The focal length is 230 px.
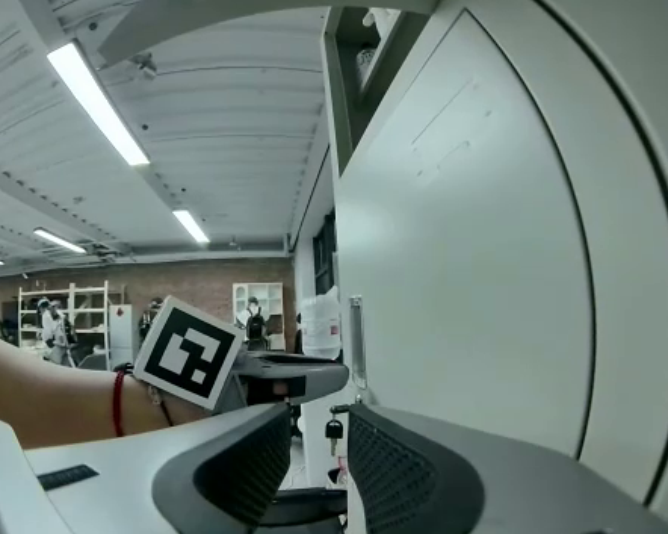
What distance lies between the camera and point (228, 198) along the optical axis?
3036 millimetres

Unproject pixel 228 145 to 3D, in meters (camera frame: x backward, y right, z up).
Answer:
(-2.092, -1.054, 1.262)

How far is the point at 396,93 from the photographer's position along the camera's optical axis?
0.17m

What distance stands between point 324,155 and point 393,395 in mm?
2395

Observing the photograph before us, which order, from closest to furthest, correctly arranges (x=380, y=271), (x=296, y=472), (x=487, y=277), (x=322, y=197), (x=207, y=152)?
(x=487, y=277) → (x=380, y=271) → (x=296, y=472) → (x=207, y=152) → (x=322, y=197)

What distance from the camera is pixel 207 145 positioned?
2012 mm

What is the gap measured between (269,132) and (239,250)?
254.8 centimetres

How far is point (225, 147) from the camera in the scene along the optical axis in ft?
6.88

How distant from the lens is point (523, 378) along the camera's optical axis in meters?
0.07

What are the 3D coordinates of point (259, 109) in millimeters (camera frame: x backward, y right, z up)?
(-1739, -625, 1376)

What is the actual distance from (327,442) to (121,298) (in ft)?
16.00

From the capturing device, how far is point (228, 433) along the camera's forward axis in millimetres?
59

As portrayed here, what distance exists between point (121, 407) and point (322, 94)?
2.22m

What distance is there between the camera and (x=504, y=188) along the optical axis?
0.09m

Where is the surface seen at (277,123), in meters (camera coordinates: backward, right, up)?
(-1.934, -0.509, 1.349)

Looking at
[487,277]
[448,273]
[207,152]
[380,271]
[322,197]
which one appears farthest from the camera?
[322,197]

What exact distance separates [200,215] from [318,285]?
2.27 m

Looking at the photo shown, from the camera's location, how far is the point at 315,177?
2592mm

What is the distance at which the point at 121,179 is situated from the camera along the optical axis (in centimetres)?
208.2

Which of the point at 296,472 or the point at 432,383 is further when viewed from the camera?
the point at 296,472

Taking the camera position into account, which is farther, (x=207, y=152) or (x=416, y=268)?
(x=207, y=152)

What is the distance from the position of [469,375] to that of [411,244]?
0.314 feet
